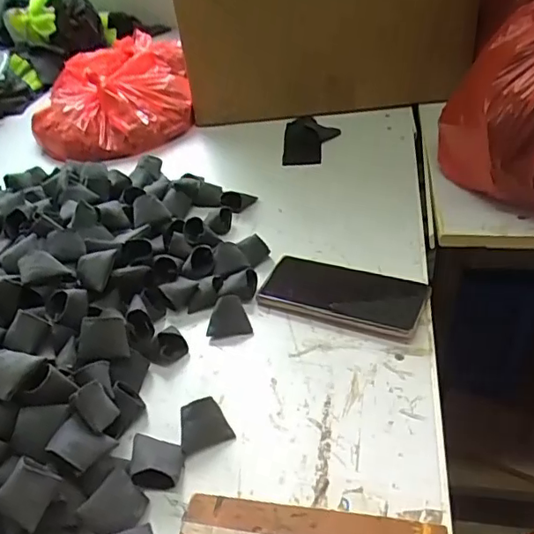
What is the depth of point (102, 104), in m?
0.913
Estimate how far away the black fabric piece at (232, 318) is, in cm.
52.6
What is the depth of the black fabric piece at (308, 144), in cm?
78.6
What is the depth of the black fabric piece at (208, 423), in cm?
43.8
